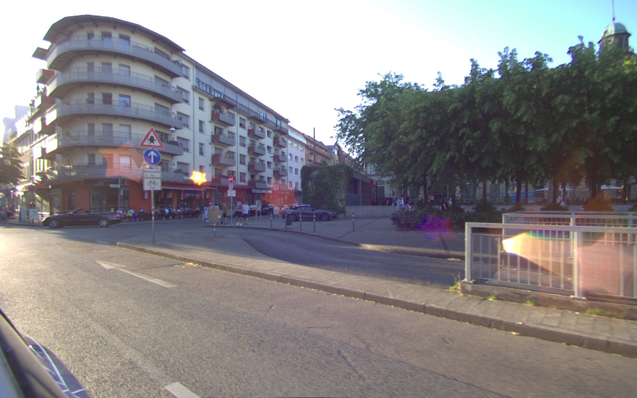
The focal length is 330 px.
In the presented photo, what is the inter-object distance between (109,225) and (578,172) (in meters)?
27.1

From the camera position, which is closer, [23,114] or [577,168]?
[577,168]

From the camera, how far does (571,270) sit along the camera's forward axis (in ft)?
24.0

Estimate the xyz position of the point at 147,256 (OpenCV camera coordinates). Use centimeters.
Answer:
(-519, 177, 1032)

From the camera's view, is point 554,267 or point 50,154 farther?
point 50,154

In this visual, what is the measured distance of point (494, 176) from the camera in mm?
14099

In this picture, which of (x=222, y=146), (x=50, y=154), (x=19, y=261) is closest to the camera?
(x=19, y=261)

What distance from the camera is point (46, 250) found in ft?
37.0

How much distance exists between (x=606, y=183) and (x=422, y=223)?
7.03 meters

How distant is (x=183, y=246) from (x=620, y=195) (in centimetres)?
7122

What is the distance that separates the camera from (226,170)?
47366mm

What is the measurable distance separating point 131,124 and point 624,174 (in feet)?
119

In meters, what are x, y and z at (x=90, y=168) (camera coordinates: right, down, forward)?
(-20.06, -2.59, 29.73)

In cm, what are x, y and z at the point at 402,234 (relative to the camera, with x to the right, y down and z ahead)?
(398, 158, 1474)

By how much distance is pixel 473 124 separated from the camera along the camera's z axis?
14.5m

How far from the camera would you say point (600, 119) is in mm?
12400

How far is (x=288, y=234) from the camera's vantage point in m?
17.6

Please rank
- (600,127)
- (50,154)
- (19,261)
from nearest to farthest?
(19,261) → (600,127) → (50,154)

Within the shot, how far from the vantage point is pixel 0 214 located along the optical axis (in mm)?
36389

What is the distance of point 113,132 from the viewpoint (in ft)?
102

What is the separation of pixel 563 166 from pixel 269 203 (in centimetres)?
5143

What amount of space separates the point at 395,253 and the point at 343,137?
23.2 metres

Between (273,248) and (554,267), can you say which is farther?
(273,248)
